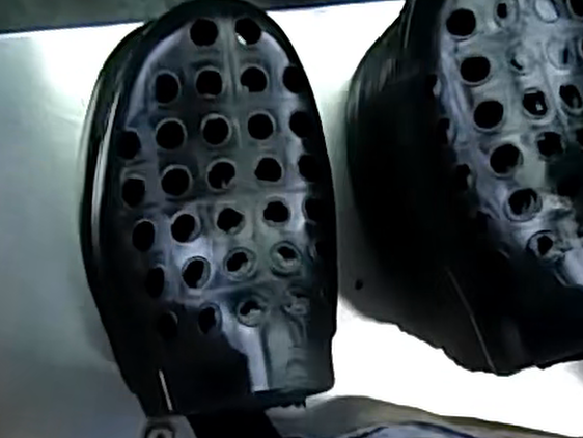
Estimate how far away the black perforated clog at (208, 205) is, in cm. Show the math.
Edge pixels: (195, 0), (218, 411)
Actual size: about 14.5 cm
Size in the image = sqrt((218 - 195)^2 + (411 - 0)^2) = 412 px
Focal length: about 780 px
Distance = focal length * actual size / size in the image = 780 * 14.5 / 412 = 27.5 cm
